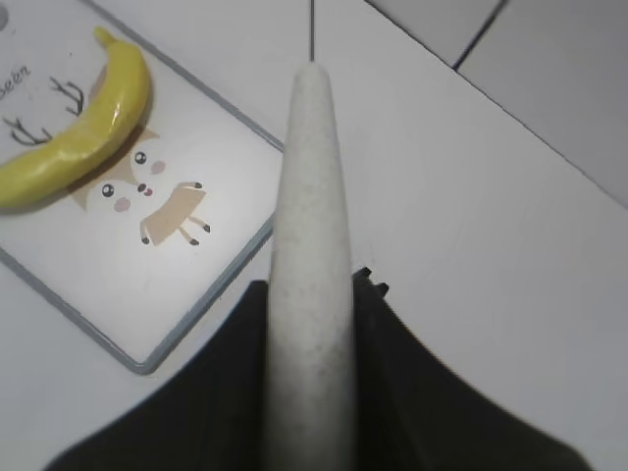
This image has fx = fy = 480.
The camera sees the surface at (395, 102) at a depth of 18.1 inches.
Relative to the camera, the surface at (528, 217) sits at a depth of 17.6 inches.
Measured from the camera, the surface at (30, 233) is 15.3 inches away.
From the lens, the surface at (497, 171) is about 17.9 inches away.
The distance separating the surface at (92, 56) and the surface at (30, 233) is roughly 6.5 inches.
